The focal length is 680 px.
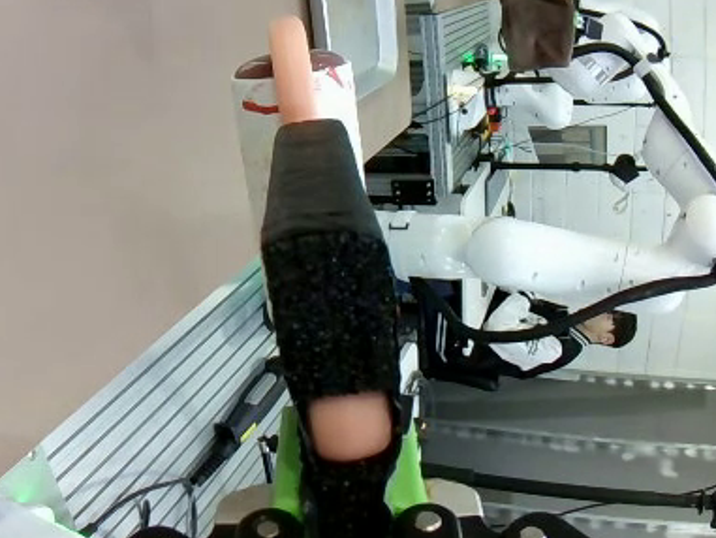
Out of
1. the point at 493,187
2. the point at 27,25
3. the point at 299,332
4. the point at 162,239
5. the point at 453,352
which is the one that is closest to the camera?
the point at 299,332

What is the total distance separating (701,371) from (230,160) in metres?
4.229

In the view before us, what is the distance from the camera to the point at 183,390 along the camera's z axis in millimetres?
872

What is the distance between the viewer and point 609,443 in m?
3.798

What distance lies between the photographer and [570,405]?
4162 mm

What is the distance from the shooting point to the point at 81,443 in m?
0.686

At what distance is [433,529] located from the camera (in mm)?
102

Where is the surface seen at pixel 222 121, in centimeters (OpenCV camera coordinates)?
(-13.2, -14.4, 64.7)

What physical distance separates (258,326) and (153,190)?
1.729 feet

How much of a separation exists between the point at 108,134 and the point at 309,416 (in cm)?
44.9

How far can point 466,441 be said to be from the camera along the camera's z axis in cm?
398.4

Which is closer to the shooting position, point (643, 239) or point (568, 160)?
point (568, 160)

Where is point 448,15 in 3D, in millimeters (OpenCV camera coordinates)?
(315, -843, 2174)

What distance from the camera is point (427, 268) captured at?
3.719 ft

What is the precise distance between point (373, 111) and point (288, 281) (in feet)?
3.237

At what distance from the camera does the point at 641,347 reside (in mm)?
4151

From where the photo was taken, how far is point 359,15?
95.4 centimetres

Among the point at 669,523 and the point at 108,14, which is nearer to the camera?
the point at 108,14

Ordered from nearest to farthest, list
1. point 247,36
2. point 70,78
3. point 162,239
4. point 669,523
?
point 70,78, point 162,239, point 247,36, point 669,523

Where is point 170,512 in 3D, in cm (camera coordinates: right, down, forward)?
(-24.2, 32.5, 83.9)

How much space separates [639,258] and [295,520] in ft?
3.293

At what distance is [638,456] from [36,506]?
12.224 feet

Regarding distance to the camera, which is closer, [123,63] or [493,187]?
[123,63]
